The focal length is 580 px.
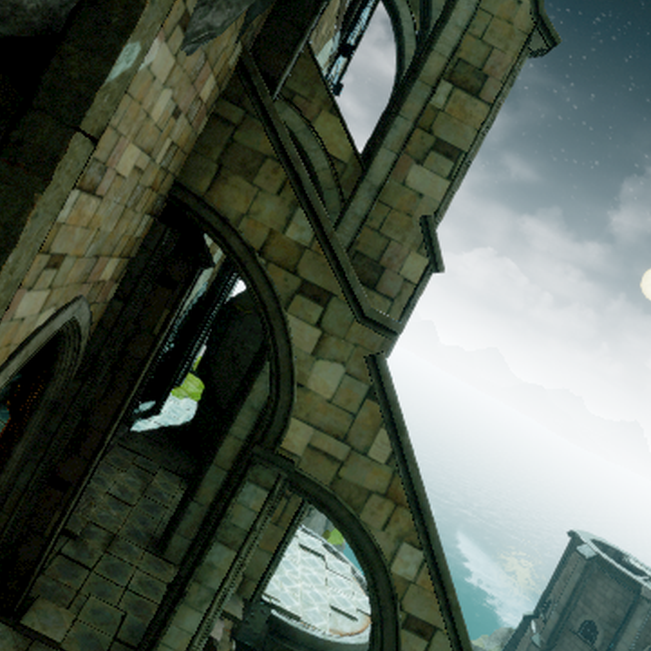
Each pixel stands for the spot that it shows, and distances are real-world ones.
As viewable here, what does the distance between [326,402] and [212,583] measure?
3.52m

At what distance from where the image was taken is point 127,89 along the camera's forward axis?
6430 millimetres

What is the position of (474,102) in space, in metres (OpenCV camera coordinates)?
(3.65, -5.49, 13.74)

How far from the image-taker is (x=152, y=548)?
14436 millimetres

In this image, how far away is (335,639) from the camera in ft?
50.4

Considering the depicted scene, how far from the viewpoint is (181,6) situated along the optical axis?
596cm

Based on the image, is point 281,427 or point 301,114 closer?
point 281,427

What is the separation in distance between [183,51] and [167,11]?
2.86 feet

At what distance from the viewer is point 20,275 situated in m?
5.99

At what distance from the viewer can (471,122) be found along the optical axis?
1378cm

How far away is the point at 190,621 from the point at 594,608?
29263 mm

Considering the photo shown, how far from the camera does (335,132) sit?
44.8 feet

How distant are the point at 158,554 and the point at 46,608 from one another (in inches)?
149

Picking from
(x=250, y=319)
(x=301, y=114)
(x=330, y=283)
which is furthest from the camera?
(x=250, y=319)

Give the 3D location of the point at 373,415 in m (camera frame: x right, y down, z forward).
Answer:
(0.81, 1.47, 10.05)

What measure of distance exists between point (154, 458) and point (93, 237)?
13.2m

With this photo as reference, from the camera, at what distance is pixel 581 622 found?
107 ft

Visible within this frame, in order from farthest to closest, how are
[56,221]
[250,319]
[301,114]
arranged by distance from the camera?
[250,319], [301,114], [56,221]

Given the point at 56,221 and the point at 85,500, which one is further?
the point at 85,500

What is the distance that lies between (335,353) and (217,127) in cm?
430

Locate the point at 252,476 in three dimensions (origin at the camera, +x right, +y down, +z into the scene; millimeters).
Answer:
(-1227, 2466, 9939)

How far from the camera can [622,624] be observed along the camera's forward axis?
31275 millimetres
